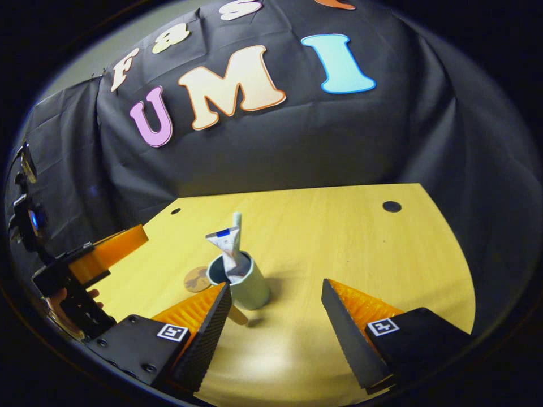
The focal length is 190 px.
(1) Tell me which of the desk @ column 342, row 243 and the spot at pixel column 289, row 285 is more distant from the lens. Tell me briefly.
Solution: The desk @ column 342, row 243 is further away.
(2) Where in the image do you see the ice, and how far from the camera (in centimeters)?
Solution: I can't see the ice here.
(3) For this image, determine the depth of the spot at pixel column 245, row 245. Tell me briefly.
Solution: 43.0 centimeters, roughly.
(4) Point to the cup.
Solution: column 247, row 285
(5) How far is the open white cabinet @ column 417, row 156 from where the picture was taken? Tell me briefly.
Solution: This photo doesn't show any open white cabinet.
